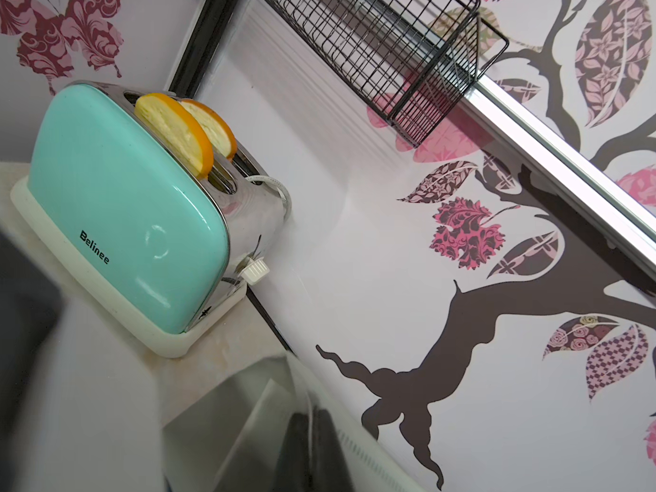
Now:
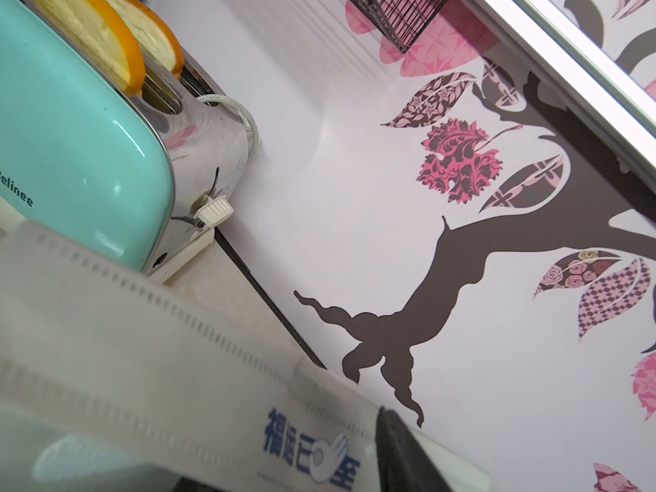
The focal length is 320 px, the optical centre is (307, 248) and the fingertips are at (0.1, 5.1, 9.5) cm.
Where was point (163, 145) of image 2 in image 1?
[224, 220]
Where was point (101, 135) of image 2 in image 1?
[175, 211]
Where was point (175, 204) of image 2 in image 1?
[227, 267]
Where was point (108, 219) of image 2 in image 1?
[167, 277]
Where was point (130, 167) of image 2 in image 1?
[195, 237]
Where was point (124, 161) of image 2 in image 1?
[191, 232]
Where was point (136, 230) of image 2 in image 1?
[192, 287]
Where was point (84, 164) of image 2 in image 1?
[158, 232]
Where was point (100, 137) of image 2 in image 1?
[175, 213]
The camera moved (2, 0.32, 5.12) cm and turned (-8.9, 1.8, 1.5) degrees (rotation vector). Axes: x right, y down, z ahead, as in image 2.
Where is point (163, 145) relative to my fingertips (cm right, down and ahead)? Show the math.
Match in image 1: (224, 220)
Lens distortion: small
Corrected for the turn = (224, 220) rotated by (8.9, -1.8, -1.5) degrees = (209, 171)
Disparity in x = 209 - 163 = 46 px
Pixels from centre = 209 - 307 = -98 px
Depth = (focal length * move right - pixels from centre * move ahead) / disparity = (320 * 2 - (-98) * 5.12) / 46 = (640 - (-501.76)) / 46 = 1141.76 / 46 = 24.8 cm
Right of the camera: about -11.2 cm
Down from the camera: about -7.4 cm
From the fingertips = (right, down, depth) - fingertips = (-11.2, -7.4, 24.8) - (0.1, 5.1, 9.5) = (-11.3, -12.5, 15.3) cm
Between the fingers? no
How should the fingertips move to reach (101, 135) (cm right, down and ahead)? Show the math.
Match in image 1: (175, 211)
Lens distortion: small
Corrected for the turn = (175, 211) rotated by (8.9, -1.8, -1.5) degrees = (157, 162)
Disparity in x = 157 - 101 = 56 px
Pixels from centre = 157 - 307 = -150 px
Depth = (focal length * move right - pixels from centre * move ahead) / disparity = (320 * 2 - (-150) * 5.12) / 56 = (640 - (-768)) / 56 = 1408 / 56 = 25.1 cm
Right of the camera: about -16.2 cm
Down from the camera: about -8.3 cm
From the fingertips = (right, down, depth) - fingertips = (-16.2, -8.3, 25.1) - (0.1, 5.1, 9.5) = (-16.3, -13.4, 15.6) cm
Between the fingers? no
